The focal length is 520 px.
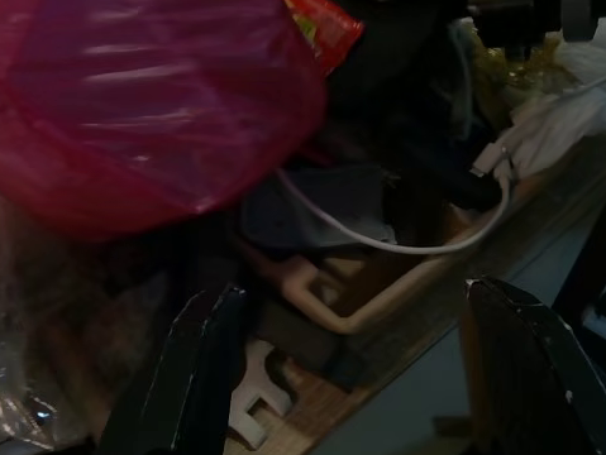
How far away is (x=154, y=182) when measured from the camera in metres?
0.19

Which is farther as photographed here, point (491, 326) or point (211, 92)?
point (211, 92)

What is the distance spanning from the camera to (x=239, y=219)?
0.28 m

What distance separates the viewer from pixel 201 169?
0.657 ft

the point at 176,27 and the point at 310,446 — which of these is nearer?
the point at 176,27

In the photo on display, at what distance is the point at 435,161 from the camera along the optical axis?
0.992 ft

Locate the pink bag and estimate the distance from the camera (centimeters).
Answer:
(110, 65), 17.9 centimeters

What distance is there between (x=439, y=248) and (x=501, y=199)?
0.07 metres

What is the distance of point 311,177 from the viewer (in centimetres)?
29.1

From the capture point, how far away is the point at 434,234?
1.031ft

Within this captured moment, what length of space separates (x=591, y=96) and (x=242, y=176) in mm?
245

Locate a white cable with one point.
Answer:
(426,250)

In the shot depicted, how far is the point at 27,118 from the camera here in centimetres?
17.2

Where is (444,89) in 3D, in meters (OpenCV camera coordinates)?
(0.093, -0.091, 0.336)

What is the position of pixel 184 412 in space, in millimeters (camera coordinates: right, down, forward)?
(-16, 25, 69)

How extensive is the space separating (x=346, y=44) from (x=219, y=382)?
0.23 metres

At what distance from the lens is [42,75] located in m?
0.17

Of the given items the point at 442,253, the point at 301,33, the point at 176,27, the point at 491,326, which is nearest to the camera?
the point at 491,326

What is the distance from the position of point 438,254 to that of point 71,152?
0.657ft
